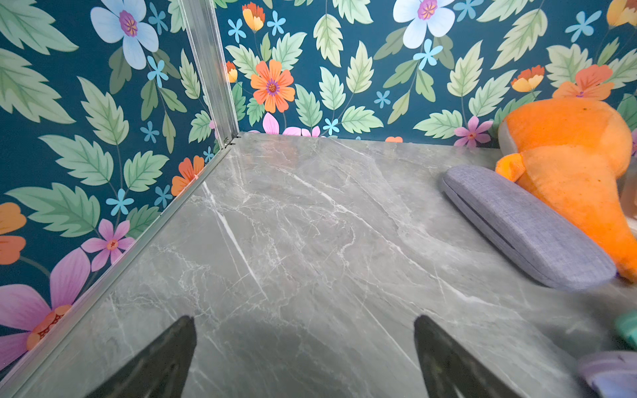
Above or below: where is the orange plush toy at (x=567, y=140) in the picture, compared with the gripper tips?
Above
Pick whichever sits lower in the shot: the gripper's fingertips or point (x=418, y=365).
Point (x=418, y=365)
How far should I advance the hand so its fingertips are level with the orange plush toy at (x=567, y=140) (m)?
0.186 meters
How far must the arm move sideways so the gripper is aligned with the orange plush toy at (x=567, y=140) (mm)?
Right 289 millimeters
